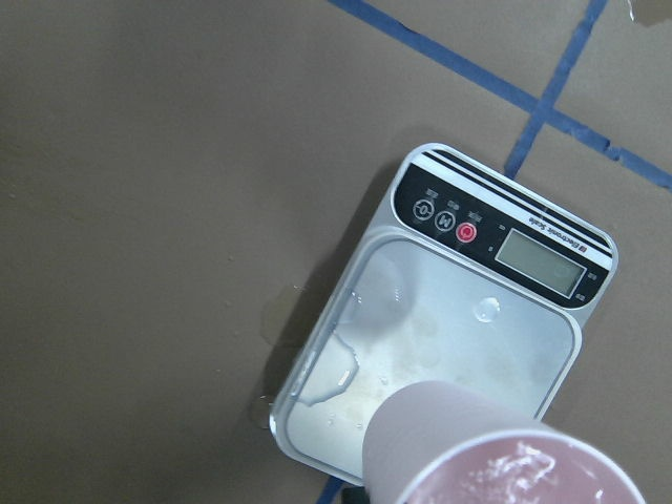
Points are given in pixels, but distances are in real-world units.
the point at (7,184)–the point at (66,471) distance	7 inches
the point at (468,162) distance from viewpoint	11 inches
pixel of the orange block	not found
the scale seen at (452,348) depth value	11 inches
